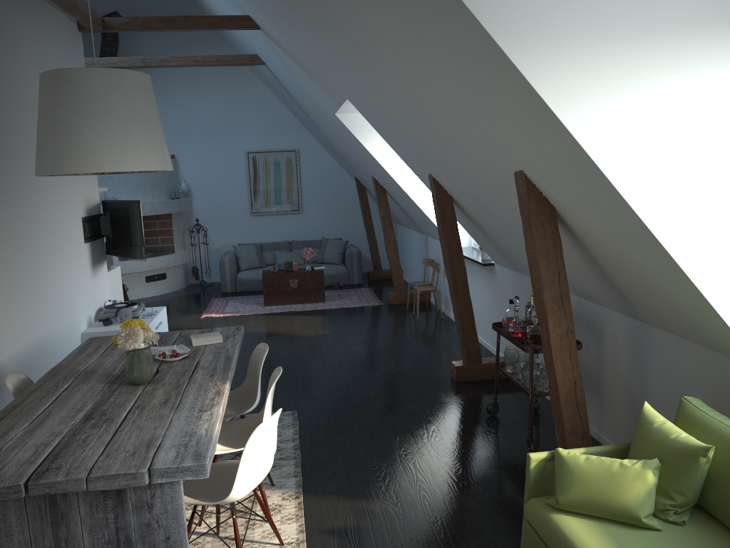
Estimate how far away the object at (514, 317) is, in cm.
442.4
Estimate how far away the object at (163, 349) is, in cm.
420.6
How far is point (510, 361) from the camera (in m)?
4.606
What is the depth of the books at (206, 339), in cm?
444.1
